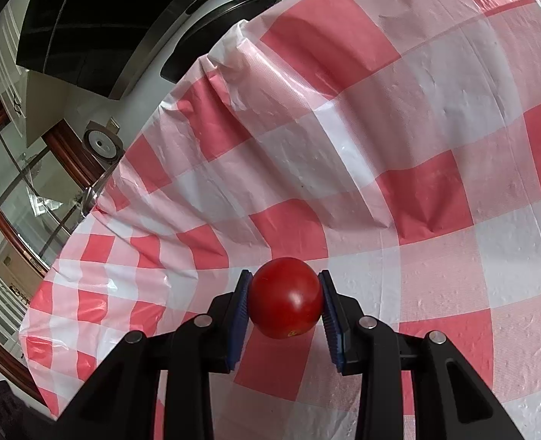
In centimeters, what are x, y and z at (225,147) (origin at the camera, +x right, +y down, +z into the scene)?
(-3.3, -5.2, 16.1)

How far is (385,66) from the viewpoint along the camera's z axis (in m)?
0.09

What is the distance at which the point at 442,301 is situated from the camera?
102mm

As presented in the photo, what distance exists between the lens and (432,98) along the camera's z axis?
0.09 metres

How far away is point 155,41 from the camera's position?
0.57m

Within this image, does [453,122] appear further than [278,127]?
No

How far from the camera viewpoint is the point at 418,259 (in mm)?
131

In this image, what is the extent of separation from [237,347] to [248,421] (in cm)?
10.1

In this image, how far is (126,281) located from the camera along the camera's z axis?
29.9 centimetres

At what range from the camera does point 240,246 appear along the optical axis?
0.23 metres

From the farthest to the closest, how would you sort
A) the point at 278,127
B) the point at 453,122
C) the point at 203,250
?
the point at 203,250 > the point at 278,127 > the point at 453,122

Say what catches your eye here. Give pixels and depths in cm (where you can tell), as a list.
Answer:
- glass door (23,180)
- glossy red tomato (286,299): 9.5 cm

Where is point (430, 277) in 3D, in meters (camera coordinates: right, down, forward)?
(0.098, 0.035, 0.118)

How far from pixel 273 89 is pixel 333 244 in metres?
0.12

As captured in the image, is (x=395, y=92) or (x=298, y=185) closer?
(x=395, y=92)

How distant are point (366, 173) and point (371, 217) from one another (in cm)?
3.5

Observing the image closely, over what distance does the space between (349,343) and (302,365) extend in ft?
0.27

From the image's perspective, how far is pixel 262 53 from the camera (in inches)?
4.20
